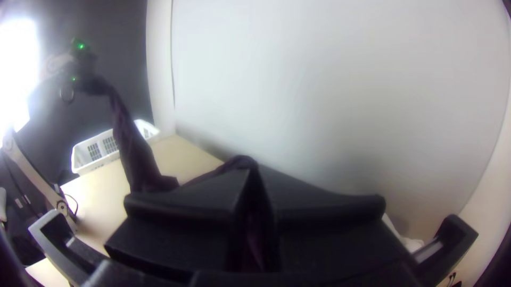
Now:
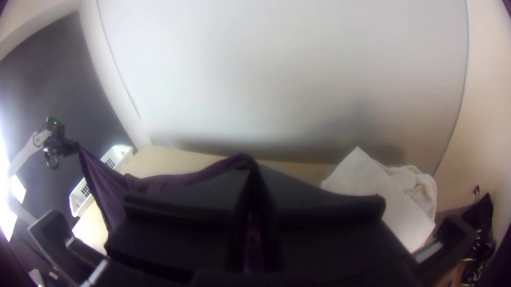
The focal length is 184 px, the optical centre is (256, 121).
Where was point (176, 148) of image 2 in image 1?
[200, 147]
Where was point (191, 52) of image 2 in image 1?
[262, 70]
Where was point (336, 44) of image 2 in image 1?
[397, 120]
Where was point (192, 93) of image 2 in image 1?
[245, 107]
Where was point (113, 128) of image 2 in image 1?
[142, 103]
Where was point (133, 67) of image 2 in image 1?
[191, 55]
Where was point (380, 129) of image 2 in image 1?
[399, 201]
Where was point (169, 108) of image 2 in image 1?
[212, 110]
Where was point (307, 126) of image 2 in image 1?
[341, 179]
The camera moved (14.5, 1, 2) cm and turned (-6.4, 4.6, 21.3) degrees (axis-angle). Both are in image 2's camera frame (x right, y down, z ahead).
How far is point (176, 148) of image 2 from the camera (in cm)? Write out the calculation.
In image 1: (200, 147)
Lens distortion: too large to triangulate
Depth by eye ≈ 119.6 cm
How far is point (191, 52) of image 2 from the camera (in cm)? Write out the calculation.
In image 1: (262, 70)
Lens distortion: too large to triangulate
Depth by eye ≈ 68.5 cm
